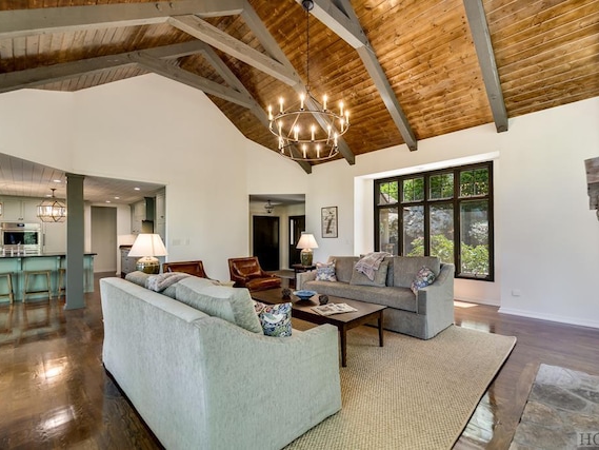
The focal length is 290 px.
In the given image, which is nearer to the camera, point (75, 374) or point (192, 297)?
point (192, 297)

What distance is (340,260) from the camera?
503 centimetres

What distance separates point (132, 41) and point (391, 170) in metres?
5.16

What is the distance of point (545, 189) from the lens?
4272 millimetres

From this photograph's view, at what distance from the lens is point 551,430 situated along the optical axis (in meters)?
1.79

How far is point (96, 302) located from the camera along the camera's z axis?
219 inches

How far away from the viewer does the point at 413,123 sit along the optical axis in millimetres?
5426

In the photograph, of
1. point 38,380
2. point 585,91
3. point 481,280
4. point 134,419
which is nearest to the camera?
point 134,419

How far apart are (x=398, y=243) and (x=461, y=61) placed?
3.80m

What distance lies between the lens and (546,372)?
8.24ft

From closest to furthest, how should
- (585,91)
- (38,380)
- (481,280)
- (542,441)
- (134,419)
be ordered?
(542,441)
(134,419)
(38,380)
(585,91)
(481,280)

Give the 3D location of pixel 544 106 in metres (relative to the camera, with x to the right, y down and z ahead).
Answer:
(3.75, -1.80, 4.23)

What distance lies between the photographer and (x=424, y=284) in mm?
3676

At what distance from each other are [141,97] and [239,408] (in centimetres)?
623

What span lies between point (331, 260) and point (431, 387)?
9.69 ft

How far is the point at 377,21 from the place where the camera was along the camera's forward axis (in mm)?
3942

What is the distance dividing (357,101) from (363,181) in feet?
7.12

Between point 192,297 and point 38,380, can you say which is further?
point 38,380

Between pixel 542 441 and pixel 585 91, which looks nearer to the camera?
pixel 542 441

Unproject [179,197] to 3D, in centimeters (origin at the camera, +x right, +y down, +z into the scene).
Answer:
(-260, -60, 634)

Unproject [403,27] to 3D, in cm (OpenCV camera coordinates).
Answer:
(145, -272, 391)

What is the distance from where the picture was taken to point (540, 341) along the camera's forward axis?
10.9ft

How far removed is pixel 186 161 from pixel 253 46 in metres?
2.74
